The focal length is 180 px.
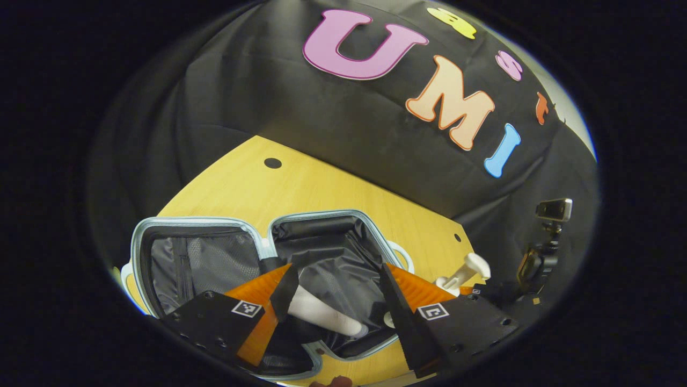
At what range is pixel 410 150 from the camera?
0.54 meters

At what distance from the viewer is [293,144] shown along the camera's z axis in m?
0.56

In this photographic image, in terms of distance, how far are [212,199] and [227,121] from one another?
1.331ft

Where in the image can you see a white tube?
[321,314]

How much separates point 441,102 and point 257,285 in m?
0.64

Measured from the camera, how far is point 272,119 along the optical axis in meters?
0.49

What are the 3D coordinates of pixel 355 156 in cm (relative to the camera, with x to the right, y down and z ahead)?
(4.0, -16.3, 57.9)

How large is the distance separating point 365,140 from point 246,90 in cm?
46.4

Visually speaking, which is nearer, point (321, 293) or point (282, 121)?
point (321, 293)

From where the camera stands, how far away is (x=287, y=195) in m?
0.42

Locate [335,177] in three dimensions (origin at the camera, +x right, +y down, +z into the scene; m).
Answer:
(-0.029, -0.080, 0.586)

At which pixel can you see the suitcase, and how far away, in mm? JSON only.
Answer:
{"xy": [215, 252], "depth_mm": 189}

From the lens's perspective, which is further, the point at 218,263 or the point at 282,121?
the point at 282,121

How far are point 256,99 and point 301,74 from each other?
0.597ft

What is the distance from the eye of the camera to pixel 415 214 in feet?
2.10

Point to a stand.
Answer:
(551, 229)

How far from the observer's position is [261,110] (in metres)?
0.46

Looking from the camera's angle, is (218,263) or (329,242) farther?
(329,242)

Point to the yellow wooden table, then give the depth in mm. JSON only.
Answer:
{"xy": [321, 188], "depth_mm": 509}

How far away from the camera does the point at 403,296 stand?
0.283 ft

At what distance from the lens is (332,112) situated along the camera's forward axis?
1.536 ft
